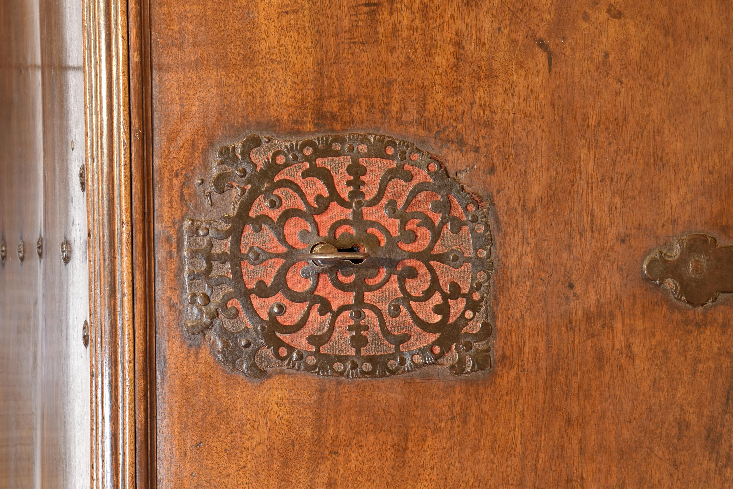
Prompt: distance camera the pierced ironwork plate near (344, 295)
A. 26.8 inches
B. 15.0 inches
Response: B

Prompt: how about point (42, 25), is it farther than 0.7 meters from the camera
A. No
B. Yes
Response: A

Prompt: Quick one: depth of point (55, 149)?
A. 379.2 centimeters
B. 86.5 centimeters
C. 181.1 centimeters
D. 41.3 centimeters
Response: D

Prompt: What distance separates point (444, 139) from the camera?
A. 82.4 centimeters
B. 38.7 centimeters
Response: B

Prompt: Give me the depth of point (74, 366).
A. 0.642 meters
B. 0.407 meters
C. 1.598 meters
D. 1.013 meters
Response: B

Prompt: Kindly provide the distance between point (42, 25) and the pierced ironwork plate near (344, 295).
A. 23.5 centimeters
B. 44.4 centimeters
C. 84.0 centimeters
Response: A

